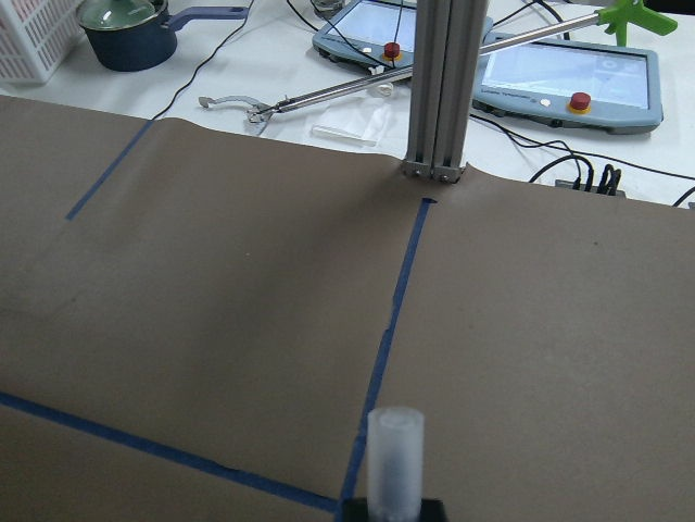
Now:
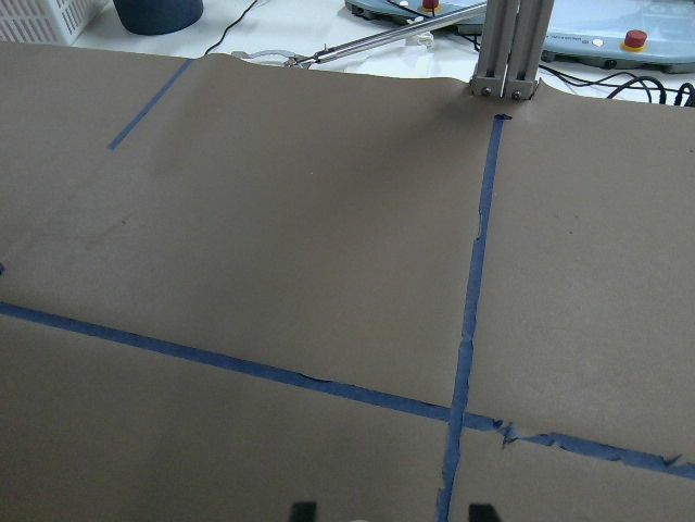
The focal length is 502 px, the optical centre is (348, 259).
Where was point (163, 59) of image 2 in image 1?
[123, 120]
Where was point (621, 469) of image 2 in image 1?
out of view
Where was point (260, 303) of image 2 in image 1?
[186, 390]
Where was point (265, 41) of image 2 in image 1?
[233, 84]
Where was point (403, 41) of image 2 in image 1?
[363, 92]
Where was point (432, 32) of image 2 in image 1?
[392, 82]
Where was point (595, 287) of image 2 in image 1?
[482, 384]
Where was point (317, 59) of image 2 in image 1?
[278, 109]
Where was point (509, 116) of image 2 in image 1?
[435, 200]
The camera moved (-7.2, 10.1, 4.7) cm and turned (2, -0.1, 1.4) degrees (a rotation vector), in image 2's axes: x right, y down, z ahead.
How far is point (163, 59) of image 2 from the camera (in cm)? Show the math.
Match in image 1: (123, 120)
Lens distortion: small
With the camera's turn undone = (123, 120) rotated by (-2, 0.1, -1.4) degrees = (123, 144)
Parallax in y = 144 − 59 = 85 px
Pixels from centre = 144 − 259 = -115 px
Depth = (focal length × move down − pixels from centre × move ahead) / parallax = (502 × 10.1 − (-115) × 4.7) / 85 = (5070.2 − (-540.5)) / 85 = 5610.7 / 85 = 66.0 cm
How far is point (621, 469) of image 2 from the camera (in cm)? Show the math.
Match in image 1: out of view, so can't triangulate
Depth by eye ≈ 30.5 cm
